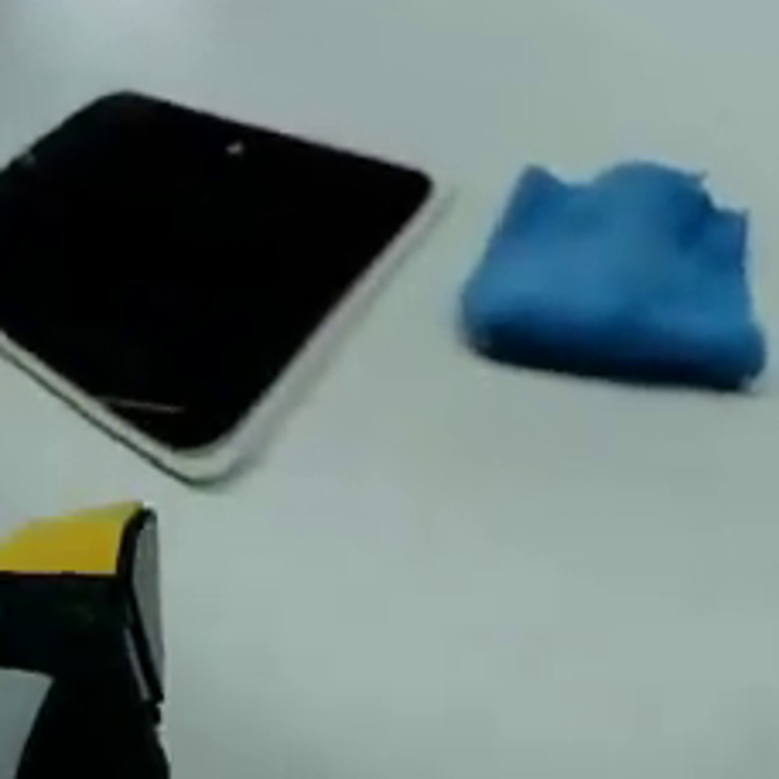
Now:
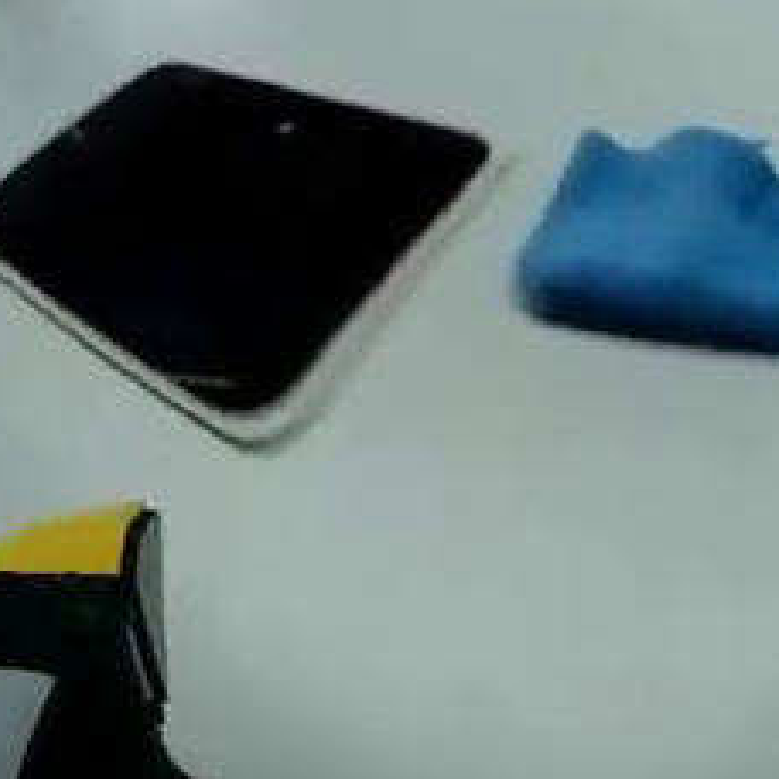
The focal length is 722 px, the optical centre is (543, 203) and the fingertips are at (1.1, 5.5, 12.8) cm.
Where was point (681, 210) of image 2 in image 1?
[621, 245]
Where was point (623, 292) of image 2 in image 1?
[564, 329]
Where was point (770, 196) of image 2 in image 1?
[710, 230]
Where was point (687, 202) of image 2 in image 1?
[627, 236]
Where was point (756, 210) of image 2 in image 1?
[696, 244]
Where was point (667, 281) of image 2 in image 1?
[608, 318]
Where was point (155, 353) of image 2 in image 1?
[105, 388]
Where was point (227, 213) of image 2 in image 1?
[174, 246]
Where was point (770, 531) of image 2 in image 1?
[716, 564]
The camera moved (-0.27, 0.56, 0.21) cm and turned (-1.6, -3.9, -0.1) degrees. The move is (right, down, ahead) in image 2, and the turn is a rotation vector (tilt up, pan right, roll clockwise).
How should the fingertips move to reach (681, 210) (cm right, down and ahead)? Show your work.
In image 1: (621, 245)
Lens distortion: too large to triangulate
Depth ≈ 24.2 cm
Right of the camera = (x - centre x) · depth / focal length = (681 - 543) · 24.2 / 722 = 4.6 cm
Down from the camera = (y - centre y) · depth / focal length = (210 - 203) · 24.2 / 722 = 0.2 cm
Offset = (right, down, depth) - fingertips = (4.6, 0.2, 24.2) - (1.1, 5.5, 12.8) = (3.5, -5.3, 11.4) cm
If I closed now, would that point be between the fingertips? no
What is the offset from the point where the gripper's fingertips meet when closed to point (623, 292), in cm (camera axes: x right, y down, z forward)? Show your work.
In image 1: (564, 329)
Lens distortion: too large to triangulate
Depth ≈ 21.9 cm
Right of the camera = (x - centre x) · depth / focal length = (623 - 543) · 21.9 / 722 = 2.4 cm
Down from the camera = (y - centre y) · depth / focal length = (292 - 203) · 21.9 / 722 = 2.7 cm
Offset = (right, down, depth) - fingertips = (2.4, 2.7, 21.9) - (1.1, 5.5, 12.8) = (1.3, -2.8, 9.1) cm
If I closed now, would that point be between the fingertips? no
